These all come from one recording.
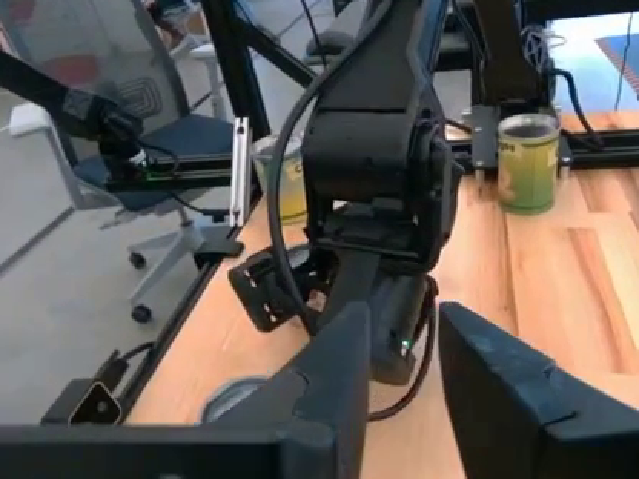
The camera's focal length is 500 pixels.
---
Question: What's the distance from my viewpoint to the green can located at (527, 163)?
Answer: Roughly 53.2cm

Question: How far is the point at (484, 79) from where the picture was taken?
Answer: Roughly 57.7cm

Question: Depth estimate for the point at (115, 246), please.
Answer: Roughly 230.6cm

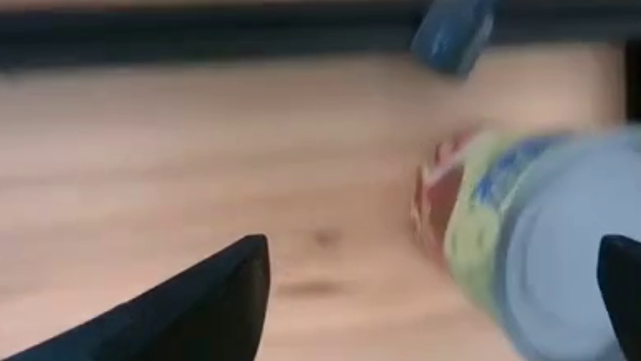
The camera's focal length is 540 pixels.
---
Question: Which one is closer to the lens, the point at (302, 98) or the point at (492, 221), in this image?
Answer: The point at (492, 221)

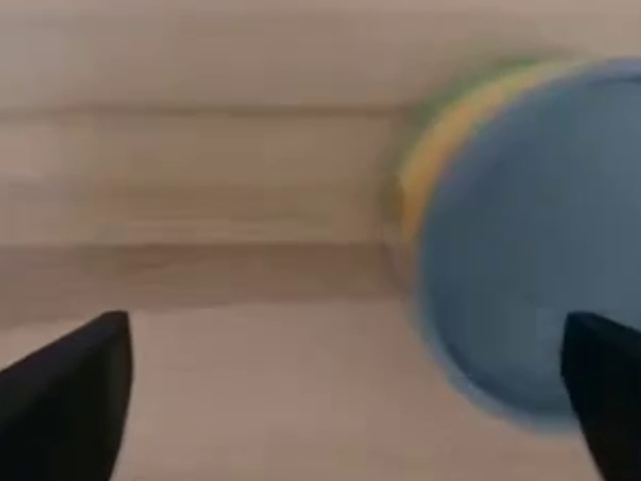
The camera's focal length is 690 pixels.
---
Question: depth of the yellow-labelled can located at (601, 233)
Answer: Roughly 13.9cm

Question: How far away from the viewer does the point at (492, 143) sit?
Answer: Roughly 12.7cm

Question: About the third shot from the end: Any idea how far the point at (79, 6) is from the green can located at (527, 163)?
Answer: Roughly 158.7cm

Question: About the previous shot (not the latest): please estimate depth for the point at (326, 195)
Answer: Roughly 20.3cm

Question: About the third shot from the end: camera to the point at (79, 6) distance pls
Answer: Roughly 161.0cm

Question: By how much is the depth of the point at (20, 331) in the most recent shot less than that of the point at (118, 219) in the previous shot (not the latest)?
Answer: 4.9cm

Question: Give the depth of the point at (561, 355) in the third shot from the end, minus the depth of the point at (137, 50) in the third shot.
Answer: 26.9cm

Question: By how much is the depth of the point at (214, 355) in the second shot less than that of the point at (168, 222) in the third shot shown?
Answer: 6.2cm

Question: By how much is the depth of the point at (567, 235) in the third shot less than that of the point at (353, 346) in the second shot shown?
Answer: 7.2cm

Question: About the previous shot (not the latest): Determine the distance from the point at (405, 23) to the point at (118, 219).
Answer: Roughly 12.2cm

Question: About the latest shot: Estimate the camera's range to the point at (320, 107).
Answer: Roughly 14.0cm

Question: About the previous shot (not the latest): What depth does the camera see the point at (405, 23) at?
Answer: Roughly 18.7cm

